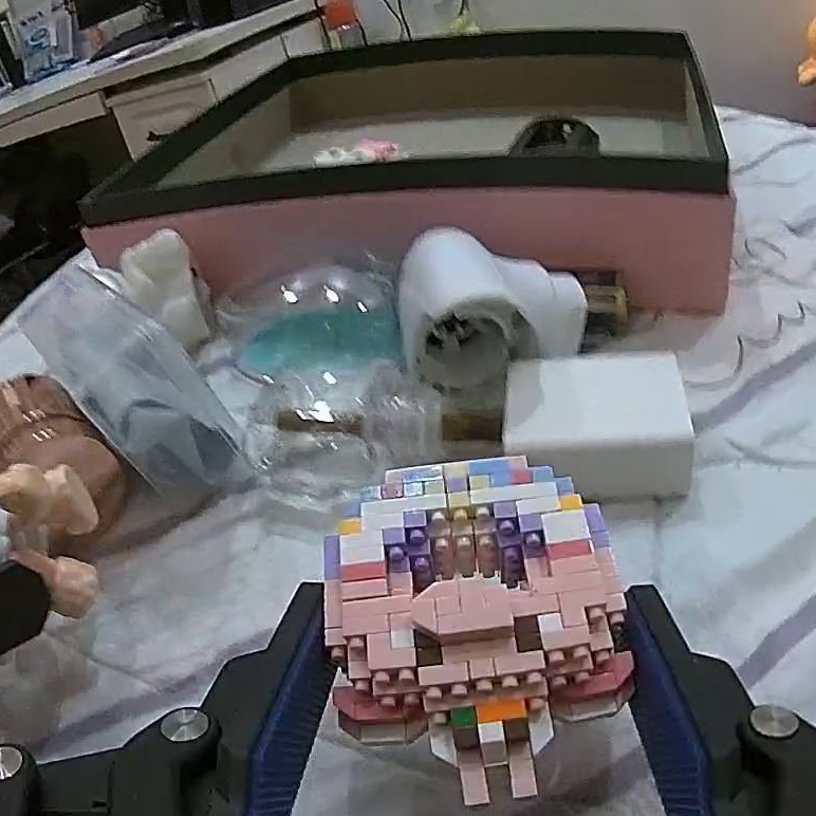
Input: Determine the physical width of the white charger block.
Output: 49 mm
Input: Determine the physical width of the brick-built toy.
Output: 48 mm
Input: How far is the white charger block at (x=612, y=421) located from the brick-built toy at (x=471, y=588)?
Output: 78 mm
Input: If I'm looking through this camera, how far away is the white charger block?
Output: 165 mm
